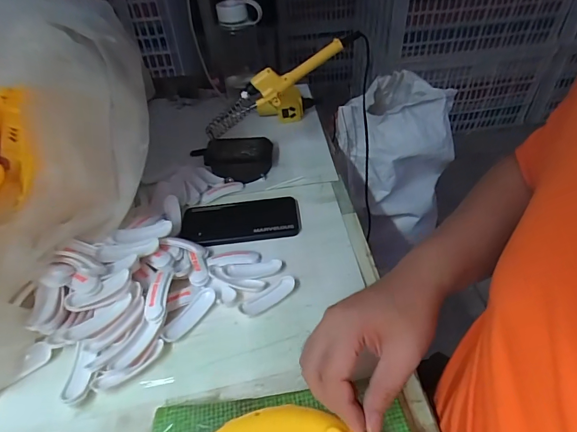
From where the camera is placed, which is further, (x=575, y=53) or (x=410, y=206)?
(x=575, y=53)

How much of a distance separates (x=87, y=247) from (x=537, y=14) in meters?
1.93

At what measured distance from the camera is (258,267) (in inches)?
18.19

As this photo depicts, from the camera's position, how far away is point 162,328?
0.40m

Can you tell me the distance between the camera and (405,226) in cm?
83.4

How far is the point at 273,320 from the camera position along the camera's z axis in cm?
41.2

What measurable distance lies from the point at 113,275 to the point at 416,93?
2.450 ft

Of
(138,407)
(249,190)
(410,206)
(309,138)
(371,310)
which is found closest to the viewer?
(371,310)

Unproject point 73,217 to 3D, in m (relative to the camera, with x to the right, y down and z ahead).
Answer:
(-0.256, 0.002, 0.456)

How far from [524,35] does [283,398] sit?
1913 millimetres

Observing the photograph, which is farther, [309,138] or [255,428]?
[309,138]

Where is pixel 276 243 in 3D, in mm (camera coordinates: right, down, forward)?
(-15, 37, 497)

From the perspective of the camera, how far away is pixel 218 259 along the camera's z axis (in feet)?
1.52

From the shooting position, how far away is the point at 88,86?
1.143 ft

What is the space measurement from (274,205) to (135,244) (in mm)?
196

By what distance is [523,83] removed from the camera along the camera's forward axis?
178.0cm

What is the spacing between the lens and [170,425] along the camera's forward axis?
32.9 centimetres

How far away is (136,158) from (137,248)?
0.11 m

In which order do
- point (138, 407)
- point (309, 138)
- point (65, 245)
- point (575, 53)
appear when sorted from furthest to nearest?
point (575, 53) > point (309, 138) > point (65, 245) > point (138, 407)

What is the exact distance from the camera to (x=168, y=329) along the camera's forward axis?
0.41m

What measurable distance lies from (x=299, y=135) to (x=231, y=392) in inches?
19.01

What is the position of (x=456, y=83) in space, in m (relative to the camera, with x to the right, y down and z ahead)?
(0.802, -0.632, 1.733)

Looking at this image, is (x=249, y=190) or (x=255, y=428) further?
(x=249, y=190)
